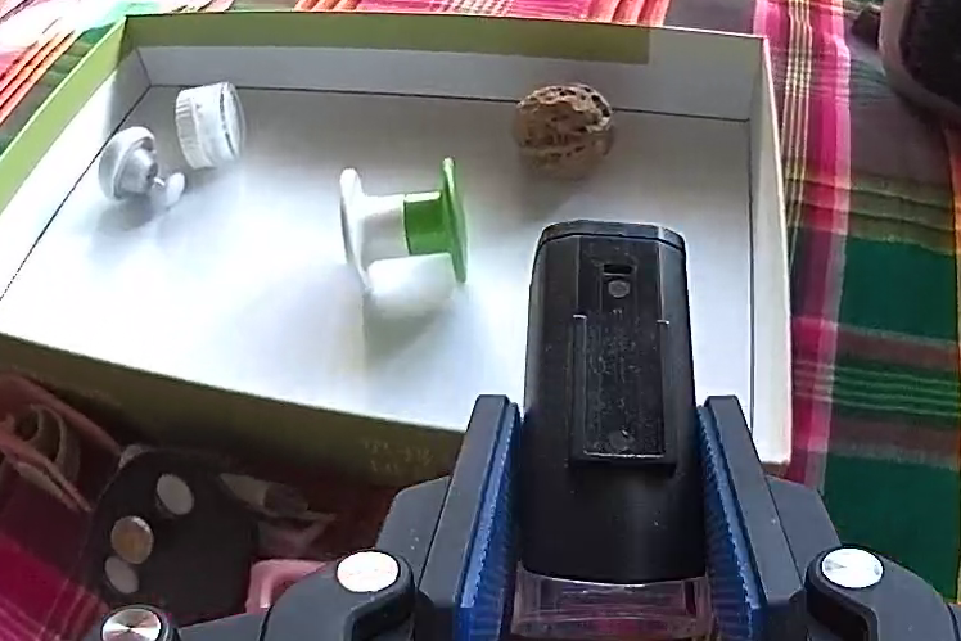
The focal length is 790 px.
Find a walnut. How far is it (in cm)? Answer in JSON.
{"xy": [564, 121], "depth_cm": 22.6}
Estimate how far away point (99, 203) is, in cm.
23.5
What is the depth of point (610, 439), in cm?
10.5
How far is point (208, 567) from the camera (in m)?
0.144
